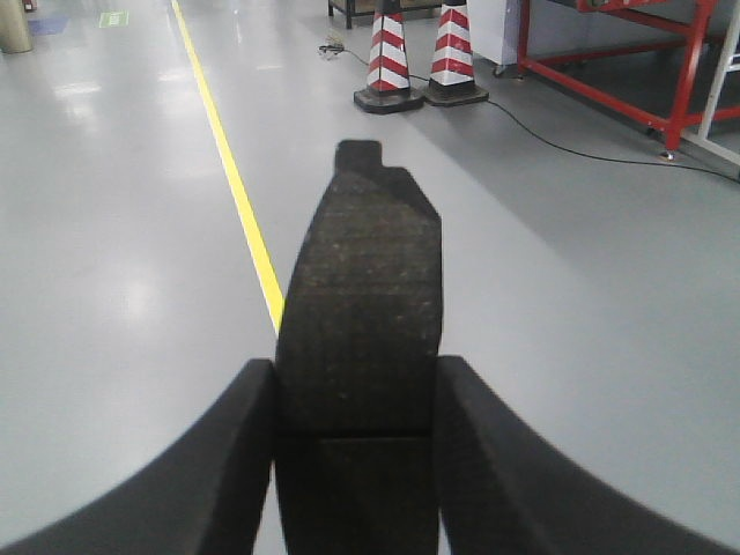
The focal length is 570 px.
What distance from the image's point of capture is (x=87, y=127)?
3.180 m

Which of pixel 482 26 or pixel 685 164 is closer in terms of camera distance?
pixel 685 164

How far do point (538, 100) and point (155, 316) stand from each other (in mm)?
2463

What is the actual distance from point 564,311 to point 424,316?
5.639 feet

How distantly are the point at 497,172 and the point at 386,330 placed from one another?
2.505 m

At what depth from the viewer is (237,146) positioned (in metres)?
2.871

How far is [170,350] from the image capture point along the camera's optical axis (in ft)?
5.305

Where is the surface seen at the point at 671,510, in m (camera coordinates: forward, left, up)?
(1.170, -0.641, -0.525)

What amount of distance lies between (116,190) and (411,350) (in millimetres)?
2627

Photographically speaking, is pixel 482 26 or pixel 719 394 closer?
pixel 719 394

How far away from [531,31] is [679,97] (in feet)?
4.269

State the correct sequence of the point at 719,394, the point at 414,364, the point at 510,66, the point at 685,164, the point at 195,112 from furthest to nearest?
the point at 510,66 → the point at 195,112 → the point at 685,164 → the point at 719,394 → the point at 414,364

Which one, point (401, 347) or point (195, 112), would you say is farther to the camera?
point (195, 112)

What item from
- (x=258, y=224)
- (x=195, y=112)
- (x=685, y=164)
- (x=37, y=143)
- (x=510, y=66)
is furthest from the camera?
(x=510, y=66)

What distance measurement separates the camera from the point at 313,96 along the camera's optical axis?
348.7 cm

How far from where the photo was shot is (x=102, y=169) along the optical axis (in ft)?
8.867

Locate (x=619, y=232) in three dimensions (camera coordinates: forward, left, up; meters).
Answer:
(2.061, -0.943, 0.071)

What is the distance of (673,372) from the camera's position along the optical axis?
149.1 centimetres

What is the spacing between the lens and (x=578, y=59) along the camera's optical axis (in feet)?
11.778

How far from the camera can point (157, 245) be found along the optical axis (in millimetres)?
2099

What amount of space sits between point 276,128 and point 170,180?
0.731 m

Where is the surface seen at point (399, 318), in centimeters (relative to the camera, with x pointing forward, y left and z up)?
(11.3, -0.9, -1.3)

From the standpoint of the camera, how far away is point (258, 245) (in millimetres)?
2068
